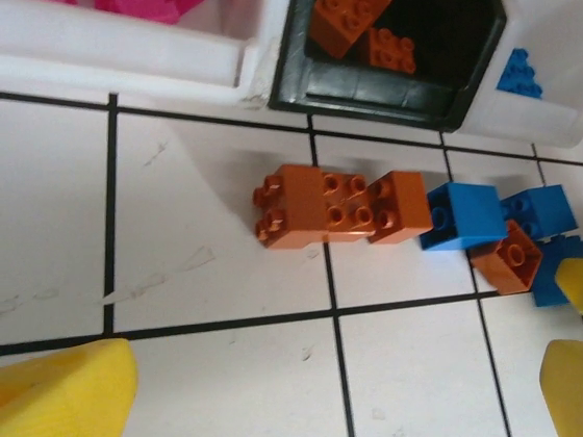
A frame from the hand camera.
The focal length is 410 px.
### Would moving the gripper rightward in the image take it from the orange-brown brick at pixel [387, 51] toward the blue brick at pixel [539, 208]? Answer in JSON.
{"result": "yes"}

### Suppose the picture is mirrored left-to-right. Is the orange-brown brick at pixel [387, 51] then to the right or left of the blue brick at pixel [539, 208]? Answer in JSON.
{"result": "right"}

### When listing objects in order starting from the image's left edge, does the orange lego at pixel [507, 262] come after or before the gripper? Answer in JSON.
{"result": "after"}

